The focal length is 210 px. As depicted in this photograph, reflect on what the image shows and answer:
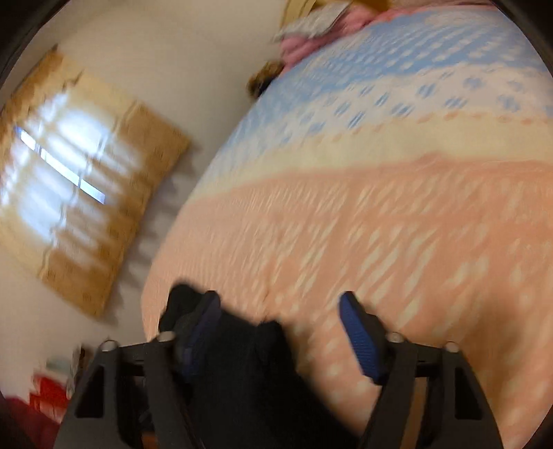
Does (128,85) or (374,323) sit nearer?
(374,323)

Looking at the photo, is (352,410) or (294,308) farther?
(294,308)

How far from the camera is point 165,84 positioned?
3.694ft

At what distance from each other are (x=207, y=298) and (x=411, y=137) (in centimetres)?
21.3

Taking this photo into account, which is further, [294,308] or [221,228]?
[221,228]

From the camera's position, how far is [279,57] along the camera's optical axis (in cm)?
120.3

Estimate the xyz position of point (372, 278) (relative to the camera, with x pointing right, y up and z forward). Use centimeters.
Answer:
(6.2, -2.7, 12.8)

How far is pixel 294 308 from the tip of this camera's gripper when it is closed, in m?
0.04

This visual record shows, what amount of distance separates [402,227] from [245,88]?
77.89 inches

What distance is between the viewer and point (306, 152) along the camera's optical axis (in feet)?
0.90

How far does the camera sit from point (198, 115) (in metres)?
1.35

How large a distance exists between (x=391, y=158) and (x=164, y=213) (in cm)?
146.9

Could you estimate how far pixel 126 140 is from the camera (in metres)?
1.03

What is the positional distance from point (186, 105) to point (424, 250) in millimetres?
1744

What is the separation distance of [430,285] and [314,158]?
0.21 m

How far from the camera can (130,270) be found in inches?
47.01

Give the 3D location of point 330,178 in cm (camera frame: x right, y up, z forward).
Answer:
(5.5, 6.2, 21.3)

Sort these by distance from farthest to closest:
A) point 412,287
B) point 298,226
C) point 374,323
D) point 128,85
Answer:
1. point 128,85
2. point 298,226
3. point 412,287
4. point 374,323

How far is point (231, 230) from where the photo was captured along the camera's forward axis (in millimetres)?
314

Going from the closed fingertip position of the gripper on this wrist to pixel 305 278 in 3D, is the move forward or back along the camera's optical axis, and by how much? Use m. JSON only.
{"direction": "forward", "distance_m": 0.045}

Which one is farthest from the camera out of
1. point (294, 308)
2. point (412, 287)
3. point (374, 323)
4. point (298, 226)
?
point (298, 226)

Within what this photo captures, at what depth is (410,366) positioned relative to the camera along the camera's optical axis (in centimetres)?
5.3

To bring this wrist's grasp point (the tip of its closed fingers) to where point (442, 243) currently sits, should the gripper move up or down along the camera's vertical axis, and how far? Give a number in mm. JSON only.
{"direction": "up", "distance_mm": 33}

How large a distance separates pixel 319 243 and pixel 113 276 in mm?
1460

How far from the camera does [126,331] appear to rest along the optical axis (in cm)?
116.3

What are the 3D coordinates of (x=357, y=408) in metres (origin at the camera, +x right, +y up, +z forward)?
(0.046, -0.099, 0.087)

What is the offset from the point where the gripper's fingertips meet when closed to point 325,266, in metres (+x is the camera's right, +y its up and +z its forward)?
(0.036, 0.013, 0.037)
